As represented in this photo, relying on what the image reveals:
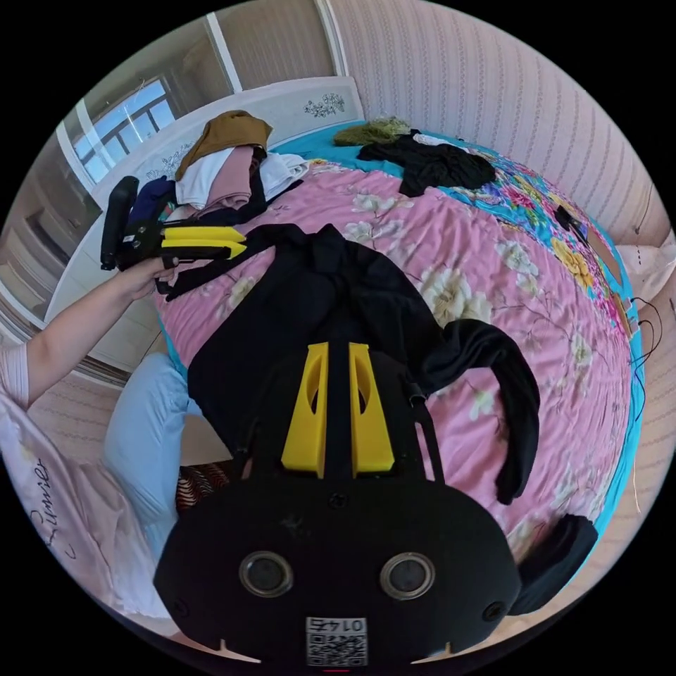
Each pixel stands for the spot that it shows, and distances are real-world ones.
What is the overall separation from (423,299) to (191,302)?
0.796 meters

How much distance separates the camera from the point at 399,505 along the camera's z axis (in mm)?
43

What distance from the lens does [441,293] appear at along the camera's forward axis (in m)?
0.512

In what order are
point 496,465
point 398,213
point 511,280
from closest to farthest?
point 496,465 < point 511,280 < point 398,213

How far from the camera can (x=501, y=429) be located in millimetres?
342

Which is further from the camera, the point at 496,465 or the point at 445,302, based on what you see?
the point at 445,302

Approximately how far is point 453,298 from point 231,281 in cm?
71.5

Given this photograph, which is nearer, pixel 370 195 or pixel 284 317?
pixel 284 317

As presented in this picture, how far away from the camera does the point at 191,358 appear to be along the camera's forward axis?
559mm

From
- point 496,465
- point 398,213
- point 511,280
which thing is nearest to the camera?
point 496,465

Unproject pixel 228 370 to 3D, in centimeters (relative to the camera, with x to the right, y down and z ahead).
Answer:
(-30.2, 6.5, 49.5)

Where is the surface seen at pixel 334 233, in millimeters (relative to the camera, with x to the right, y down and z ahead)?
(-15, -366, 588)

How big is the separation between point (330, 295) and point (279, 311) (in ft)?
0.477

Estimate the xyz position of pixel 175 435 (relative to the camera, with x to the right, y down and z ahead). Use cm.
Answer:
(-60.3, 32.9, 54.4)

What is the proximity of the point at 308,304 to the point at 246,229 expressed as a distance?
1.851ft

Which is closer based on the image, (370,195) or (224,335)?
(224,335)

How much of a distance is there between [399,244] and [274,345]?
506mm

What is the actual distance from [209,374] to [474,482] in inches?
29.10

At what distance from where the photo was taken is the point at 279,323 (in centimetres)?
50.6

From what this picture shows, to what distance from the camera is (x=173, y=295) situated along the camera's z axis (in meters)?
0.652

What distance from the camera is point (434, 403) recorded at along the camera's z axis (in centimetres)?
39.5

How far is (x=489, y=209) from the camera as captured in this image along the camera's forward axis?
64.0 centimetres

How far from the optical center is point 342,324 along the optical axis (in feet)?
1.552
